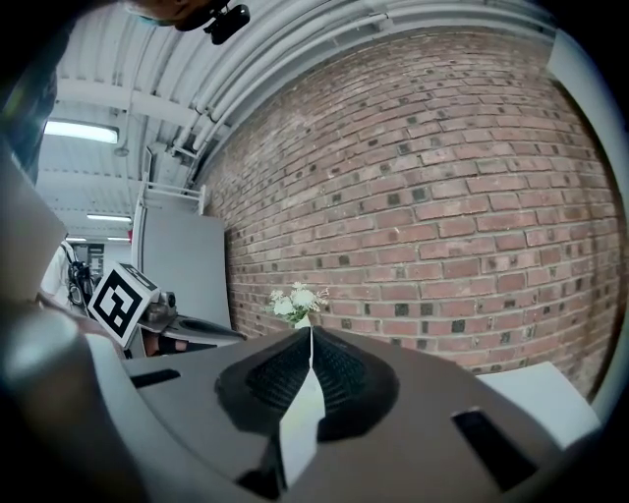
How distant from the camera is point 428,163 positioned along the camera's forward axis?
35.5 centimetres

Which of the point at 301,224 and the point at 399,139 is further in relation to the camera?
the point at 301,224

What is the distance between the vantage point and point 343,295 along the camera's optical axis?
1.696 ft

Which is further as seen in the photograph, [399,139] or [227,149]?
[227,149]

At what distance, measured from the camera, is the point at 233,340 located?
0.522 ft

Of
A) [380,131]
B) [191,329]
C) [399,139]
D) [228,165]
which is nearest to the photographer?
[191,329]

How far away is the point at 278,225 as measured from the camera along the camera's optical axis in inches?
27.70

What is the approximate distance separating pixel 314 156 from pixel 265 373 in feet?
2.375

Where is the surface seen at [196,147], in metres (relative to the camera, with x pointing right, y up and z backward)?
(-1.262, 1.131, -1.136)

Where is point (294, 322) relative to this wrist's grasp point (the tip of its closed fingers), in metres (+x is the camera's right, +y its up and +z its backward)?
(-0.068, -0.214, -0.428)

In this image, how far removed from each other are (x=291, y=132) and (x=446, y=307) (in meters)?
1.027

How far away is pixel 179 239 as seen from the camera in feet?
2.128

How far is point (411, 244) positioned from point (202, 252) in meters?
1.022

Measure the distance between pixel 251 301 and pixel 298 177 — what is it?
2.402 feet

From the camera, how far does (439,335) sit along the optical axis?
0.333 meters

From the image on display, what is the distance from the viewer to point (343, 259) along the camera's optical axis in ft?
1.707

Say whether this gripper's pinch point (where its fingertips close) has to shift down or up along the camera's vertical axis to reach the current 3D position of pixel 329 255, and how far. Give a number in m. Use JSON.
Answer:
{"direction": "up", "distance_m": 0.043}

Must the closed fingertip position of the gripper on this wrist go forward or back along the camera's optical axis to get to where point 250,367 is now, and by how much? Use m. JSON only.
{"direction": "back", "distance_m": 0.055}

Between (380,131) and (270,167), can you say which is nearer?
(380,131)

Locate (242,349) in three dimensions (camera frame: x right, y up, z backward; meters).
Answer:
(-0.038, -0.052, -0.067)

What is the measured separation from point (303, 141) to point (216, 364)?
83.3 cm

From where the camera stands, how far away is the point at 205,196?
137.8 cm

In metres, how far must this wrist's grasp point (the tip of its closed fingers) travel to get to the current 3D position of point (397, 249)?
0.416

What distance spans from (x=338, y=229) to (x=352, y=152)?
308 millimetres

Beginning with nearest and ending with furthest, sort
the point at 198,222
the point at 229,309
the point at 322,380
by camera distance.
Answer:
1. the point at 322,380
2. the point at 198,222
3. the point at 229,309

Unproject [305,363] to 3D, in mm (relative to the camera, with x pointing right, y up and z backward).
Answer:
(-6, -82, -95)

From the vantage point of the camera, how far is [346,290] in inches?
20.13
